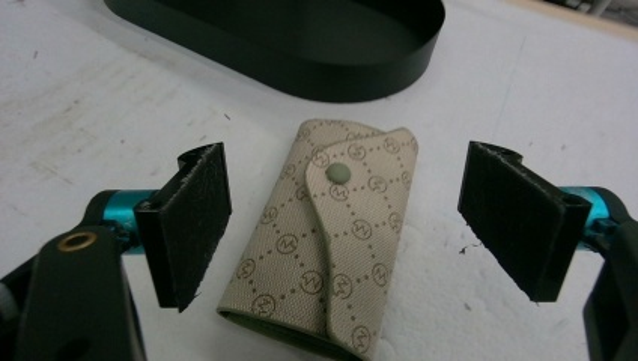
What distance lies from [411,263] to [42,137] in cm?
20.7

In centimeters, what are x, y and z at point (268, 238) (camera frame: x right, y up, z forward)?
(-2.0, -2.3, 13.0)

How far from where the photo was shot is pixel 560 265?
77 millimetres

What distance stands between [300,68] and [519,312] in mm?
167

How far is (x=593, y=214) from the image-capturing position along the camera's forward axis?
0.080m

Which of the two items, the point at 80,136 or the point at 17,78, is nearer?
the point at 80,136

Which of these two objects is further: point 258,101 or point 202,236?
point 258,101

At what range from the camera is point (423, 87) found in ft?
0.745

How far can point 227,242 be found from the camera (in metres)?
0.150

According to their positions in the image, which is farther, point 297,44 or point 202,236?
point 297,44

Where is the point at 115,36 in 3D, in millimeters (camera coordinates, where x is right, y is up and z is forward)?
(-148, 106, 237)

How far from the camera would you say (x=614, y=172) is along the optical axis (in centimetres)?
19.2

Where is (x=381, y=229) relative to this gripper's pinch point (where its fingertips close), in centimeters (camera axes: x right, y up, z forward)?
(1.7, -1.1, 1.9)

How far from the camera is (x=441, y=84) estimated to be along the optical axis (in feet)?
0.756

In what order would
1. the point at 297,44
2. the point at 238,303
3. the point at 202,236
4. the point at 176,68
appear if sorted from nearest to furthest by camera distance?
the point at 202,236 < the point at 238,303 < the point at 176,68 < the point at 297,44

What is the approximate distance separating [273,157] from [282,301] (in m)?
0.088

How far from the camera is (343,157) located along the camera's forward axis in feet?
0.483

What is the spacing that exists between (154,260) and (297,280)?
0.186 feet

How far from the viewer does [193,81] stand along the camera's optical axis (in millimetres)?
213

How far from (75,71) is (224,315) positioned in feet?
0.638

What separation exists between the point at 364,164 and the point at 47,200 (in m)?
0.153

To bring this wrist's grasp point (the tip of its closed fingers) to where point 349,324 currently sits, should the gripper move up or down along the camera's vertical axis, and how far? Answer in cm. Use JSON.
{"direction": "down", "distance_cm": 3.9}

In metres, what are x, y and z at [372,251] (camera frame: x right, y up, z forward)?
(0.021, -0.027, 0.125)

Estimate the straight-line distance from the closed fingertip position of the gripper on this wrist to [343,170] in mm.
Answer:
30

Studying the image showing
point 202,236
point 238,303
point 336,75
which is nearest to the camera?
point 202,236

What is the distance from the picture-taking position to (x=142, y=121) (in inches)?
7.48

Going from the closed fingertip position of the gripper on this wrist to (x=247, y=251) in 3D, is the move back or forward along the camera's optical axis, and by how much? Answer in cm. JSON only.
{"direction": "forward", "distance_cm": 1.9}
